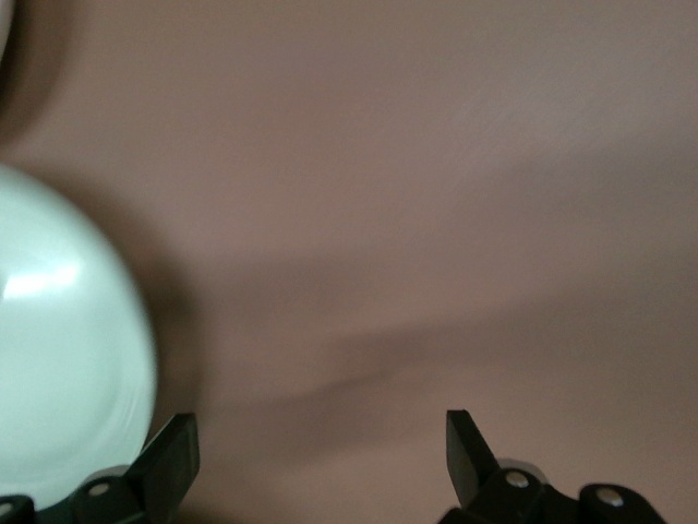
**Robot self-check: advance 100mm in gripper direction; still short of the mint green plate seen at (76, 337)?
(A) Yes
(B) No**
B

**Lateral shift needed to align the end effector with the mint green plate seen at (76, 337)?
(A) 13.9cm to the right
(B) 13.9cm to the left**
B

